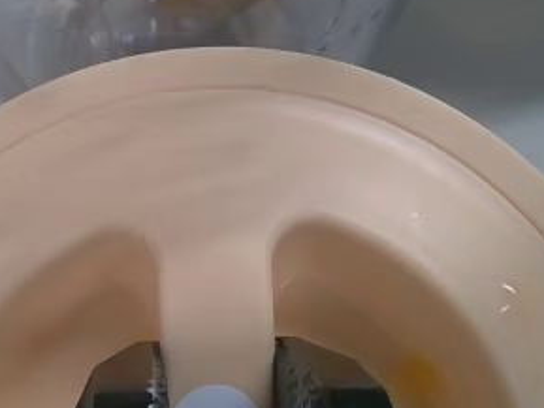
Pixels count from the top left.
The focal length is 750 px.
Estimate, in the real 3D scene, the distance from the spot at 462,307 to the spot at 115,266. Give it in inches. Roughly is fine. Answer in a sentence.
A straight line from the spot at 462,307 to the spot at 115,266 would be 2 inches long.
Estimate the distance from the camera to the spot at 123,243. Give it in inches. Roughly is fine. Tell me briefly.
The spot at 123,243 sits 4 inches from the camera.
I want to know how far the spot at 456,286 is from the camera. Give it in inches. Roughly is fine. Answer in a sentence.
Relative to the camera, the spot at 456,286 sits at a depth of 4 inches.
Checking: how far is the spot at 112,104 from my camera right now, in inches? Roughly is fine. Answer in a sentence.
From the viewpoint of this photo, the spot at 112,104 is 4 inches away.
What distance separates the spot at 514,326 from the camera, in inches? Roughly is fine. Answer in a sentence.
The z-distance from the camera to the spot at 514,326 is 4 inches.
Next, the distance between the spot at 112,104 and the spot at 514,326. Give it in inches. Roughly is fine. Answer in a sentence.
The Euclidean distance from the spot at 112,104 to the spot at 514,326 measures 3 inches.
